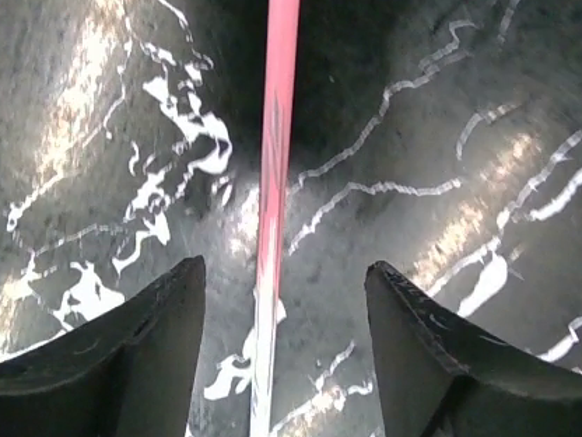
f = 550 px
Query: depth from camera for the racket at (x=276, y=139)
Use m.
Result: 0.135 m.
Query: How far from the camera would you say the spot at (x=88, y=307) is, in m?
Result: 0.179 m.
Query: Camera distance of the spot at (x=567, y=422), in m?
Result: 0.045 m.
Query: Can you tell how far the spot at (x=232, y=98) is from the camera, in m?
Result: 0.143 m.
Query: Need depth of the spot at (x=88, y=42) from the camera. Use m.
Result: 0.135 m.
Query: Calculate the distance from the spot at (x=88, y=307) to the racket at (x=276, y=139). Use m.
Result: 0.091 m.
